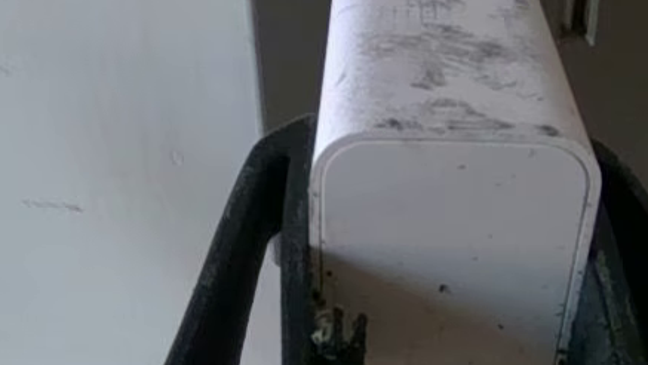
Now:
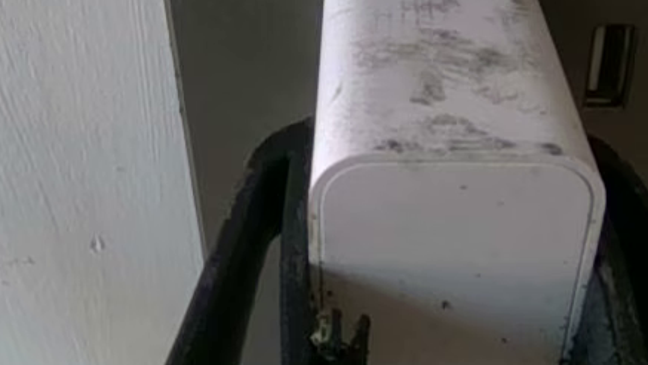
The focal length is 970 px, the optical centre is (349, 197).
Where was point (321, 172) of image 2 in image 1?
moved
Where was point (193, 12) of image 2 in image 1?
out of view
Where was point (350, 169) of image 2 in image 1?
moved
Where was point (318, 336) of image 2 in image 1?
on the gripper
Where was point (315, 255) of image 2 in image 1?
on the gripper
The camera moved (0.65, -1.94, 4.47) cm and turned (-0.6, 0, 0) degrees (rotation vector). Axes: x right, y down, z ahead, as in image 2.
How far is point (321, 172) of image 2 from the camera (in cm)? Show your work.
In image 1: it moved, so can't triangulate
Depth ≈ 9.5 cm
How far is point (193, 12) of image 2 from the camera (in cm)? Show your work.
In image 1: out of view, so can't triangulate
Depth ≈ 13.0 cm
